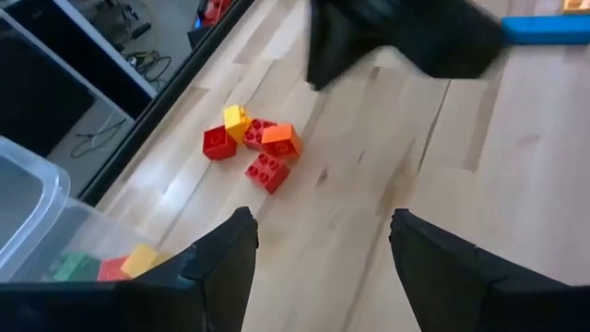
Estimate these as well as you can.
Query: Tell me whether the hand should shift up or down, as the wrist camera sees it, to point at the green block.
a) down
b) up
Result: a) down
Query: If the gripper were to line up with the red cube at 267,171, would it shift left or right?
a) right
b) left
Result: b) left
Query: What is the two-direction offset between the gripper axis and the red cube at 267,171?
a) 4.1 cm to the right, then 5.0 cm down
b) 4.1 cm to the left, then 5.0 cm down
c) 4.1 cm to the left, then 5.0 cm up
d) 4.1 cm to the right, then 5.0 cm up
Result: b) 4.1 cm to the left, then 5.0 cm down
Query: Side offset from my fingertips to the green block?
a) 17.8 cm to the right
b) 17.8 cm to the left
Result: b) 17.8 cm to the left
